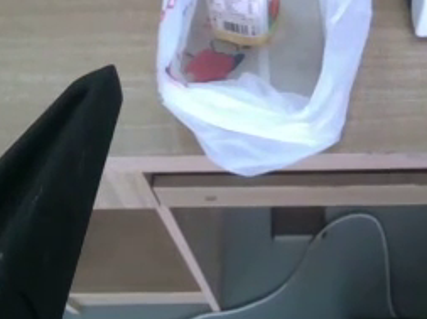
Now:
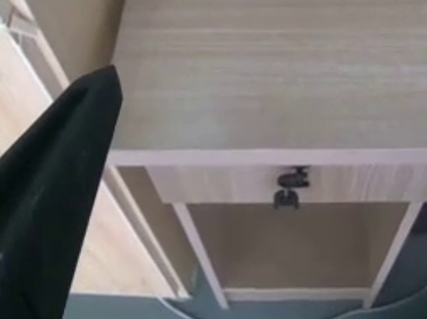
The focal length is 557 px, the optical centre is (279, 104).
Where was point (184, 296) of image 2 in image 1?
hidden
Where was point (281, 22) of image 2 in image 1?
out of view
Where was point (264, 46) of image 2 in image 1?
out of view
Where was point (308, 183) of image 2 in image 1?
out of view
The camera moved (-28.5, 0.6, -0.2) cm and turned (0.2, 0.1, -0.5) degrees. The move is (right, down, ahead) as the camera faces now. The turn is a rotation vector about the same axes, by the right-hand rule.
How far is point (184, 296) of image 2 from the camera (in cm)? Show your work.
Same point in image 1: hidden, so can't triangulate
Depth by eye ≈ 102.3 cm
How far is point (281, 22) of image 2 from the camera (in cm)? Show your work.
Same point in image 1: out of view, so can't triangulate
Depth by eye ≈ 52.2 cm
